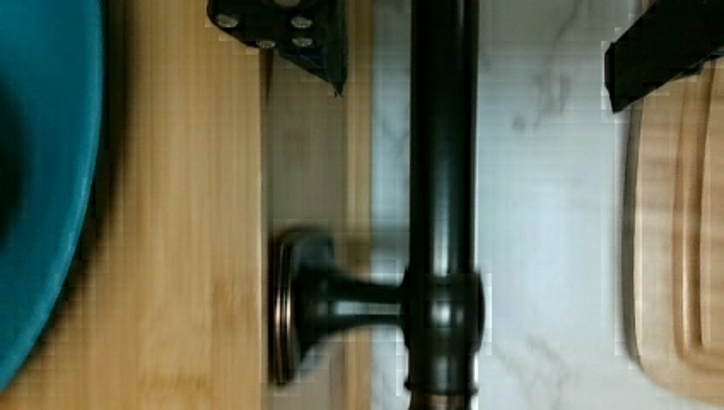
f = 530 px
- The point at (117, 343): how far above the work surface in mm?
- 129 mm
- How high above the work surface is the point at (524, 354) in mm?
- 0 mm
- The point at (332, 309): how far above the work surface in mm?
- 95 mm
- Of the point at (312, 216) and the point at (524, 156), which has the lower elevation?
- the point at (524, 156)
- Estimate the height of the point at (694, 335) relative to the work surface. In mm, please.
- 17 mm
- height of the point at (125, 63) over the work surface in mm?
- 130 mm
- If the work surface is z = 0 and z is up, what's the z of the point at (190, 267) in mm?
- 130 mm
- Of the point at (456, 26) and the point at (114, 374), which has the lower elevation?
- the point at (456, 26)
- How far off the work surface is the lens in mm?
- 256 mm
